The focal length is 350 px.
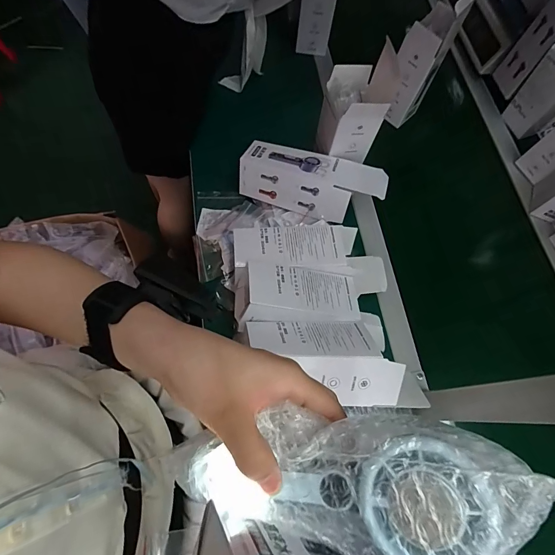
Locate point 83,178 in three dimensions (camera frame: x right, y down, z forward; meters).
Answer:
(-1.093, -0.561, 1.959)

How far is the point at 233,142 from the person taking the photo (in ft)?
2.884

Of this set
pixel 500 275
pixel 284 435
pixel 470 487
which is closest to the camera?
pixel 470 487

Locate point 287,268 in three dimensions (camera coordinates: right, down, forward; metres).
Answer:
(0.014, -0.013, 0.484)

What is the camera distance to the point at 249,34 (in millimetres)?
615

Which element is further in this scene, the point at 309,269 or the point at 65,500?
the point at 309,269

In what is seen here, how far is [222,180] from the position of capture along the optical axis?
3.149ft

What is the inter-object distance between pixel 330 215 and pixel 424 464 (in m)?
0.473

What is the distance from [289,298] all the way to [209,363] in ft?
0.868

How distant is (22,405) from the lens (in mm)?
212

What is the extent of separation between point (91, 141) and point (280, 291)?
1.843 meters

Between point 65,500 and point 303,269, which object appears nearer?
point 65,500

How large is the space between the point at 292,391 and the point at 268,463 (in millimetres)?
39

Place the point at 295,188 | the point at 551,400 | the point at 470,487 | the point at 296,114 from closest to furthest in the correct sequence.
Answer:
the point at 470,487
the point at 551,400
the point at 295,188
the point at 296,114

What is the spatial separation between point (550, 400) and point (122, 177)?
2.183 meters

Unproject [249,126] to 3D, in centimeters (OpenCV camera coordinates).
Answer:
(-6.9, -37.0, 85.1)

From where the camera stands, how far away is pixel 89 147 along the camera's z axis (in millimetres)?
1856

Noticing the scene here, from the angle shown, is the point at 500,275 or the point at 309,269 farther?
the point at 500,275

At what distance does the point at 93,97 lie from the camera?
5.343 ft

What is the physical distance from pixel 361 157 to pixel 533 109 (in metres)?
0.398

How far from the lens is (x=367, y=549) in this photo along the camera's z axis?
0.159 metres

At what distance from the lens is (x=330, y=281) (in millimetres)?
497

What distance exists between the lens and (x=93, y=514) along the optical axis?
24.7cm
